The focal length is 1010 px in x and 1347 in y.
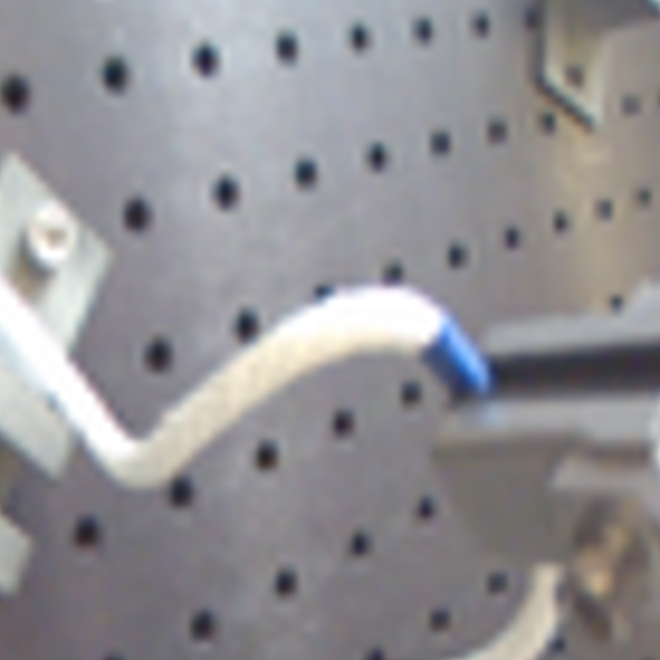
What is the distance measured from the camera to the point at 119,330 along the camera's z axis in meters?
0.22

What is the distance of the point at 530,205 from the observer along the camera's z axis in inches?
12.11

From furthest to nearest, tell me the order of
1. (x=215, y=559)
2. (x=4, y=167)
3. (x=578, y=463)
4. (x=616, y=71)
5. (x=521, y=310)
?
(x=616, y=71), (x=521, y=310), (x=215, y=559), (x=4, y=167), (x=578, y=463)

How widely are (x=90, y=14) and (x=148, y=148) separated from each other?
2.7 cm

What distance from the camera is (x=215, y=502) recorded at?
0.23 metres

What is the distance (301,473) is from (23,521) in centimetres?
7.3

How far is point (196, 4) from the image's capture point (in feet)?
0.77

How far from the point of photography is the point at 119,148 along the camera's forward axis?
222 millimetres

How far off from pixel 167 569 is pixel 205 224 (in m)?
0.06

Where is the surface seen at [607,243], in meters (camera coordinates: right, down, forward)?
(0.094, -0.023, 0.333)

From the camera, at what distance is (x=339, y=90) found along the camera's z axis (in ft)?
0.86

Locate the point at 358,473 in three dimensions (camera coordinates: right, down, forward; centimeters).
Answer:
(0.7, 2.8, 26.1)

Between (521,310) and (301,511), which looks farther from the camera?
(521,310)

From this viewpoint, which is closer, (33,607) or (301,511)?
(33,607)

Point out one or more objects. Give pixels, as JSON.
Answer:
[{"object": "white cable", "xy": [243, 396]}]

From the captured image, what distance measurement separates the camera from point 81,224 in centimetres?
21.1

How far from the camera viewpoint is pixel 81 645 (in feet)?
0.69

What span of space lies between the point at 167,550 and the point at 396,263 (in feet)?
0.29
